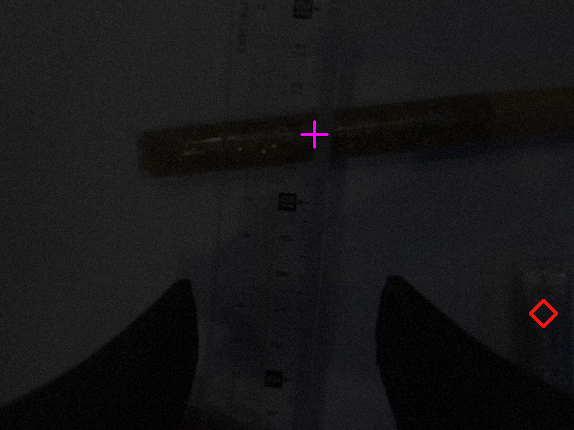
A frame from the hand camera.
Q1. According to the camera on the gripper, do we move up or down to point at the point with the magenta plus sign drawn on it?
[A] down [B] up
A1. [B]

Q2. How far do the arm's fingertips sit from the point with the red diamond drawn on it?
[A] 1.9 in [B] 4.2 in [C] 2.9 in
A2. [C]

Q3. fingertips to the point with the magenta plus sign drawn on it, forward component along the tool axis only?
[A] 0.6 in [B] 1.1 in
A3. [A]

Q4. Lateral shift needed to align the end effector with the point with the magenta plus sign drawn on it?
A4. right by 0.3 in

